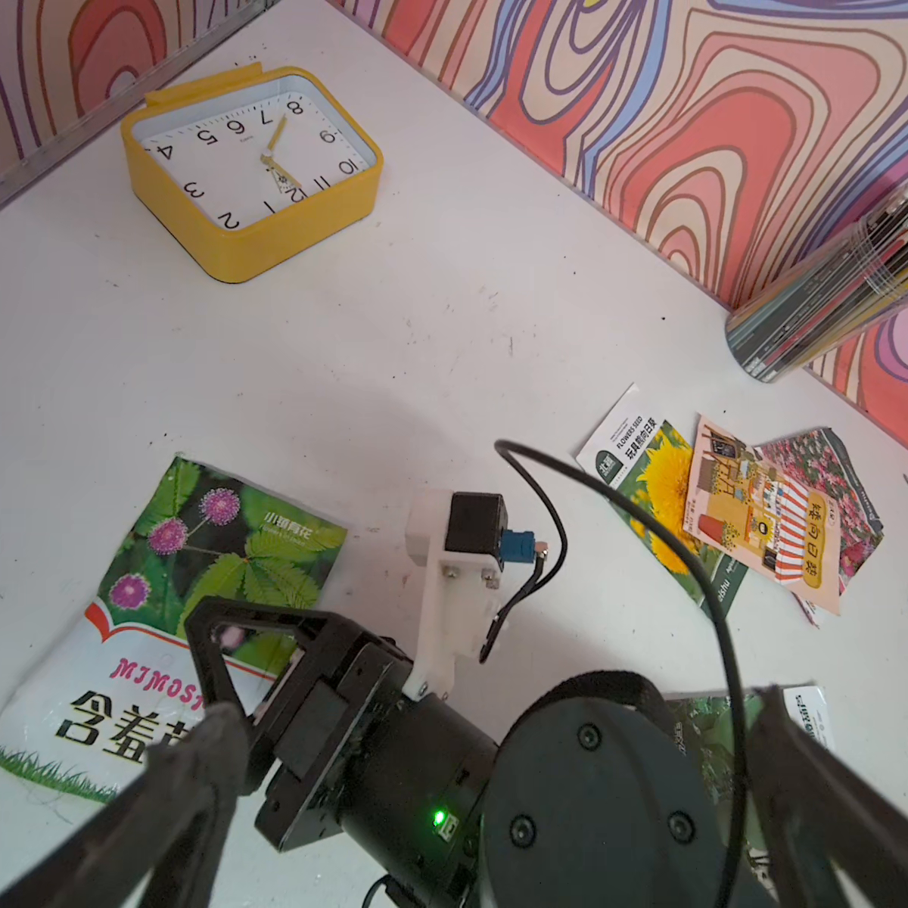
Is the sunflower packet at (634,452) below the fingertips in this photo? No
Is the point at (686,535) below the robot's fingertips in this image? No
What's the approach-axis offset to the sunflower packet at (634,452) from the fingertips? 13 inches
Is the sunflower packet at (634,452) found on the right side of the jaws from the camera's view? Yes
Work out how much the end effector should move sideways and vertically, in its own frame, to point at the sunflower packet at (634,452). Right: 5 inches, down: 4 inches
